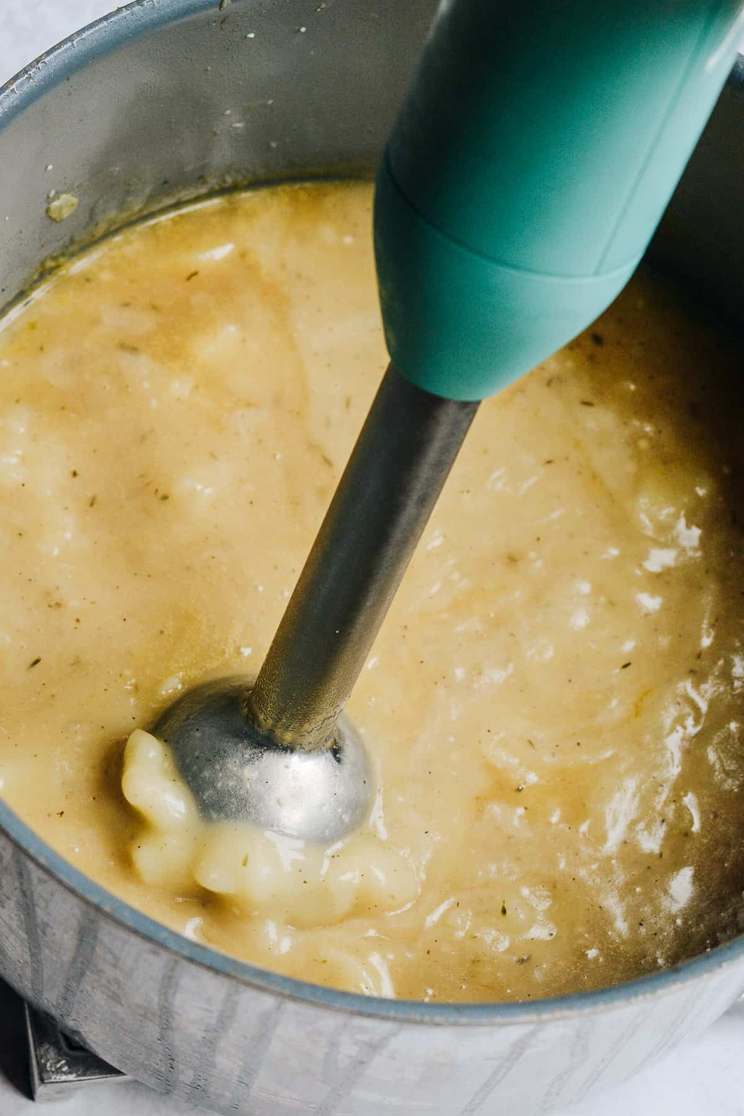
I need to know which is nearer the camera, the stainless steel blender shaft or the point at x=534, y=317. Tell me briefly.
=> Closer: the point at x=534, y=317
Give me the range from the camera to the point at x=595, y=56. Round it. Tell me briefly.
=> Somewhere near 45 centimetres.
Estimate the distance from the camera to the point at x=395, y=469. Round it. Tell me briefly.
=> Maybe 56 centimetres.
What distance is the point at x=248, y=943 from the camera at? Round it. Answer in a sentence.
=> It's about 71 centimetres away.
How far off is the point at x=595, y=56 from the stainless steel blender shaft at pixel x=358, y=563? Round it. Tell me briefly.
=> About 20 centimetres apart.
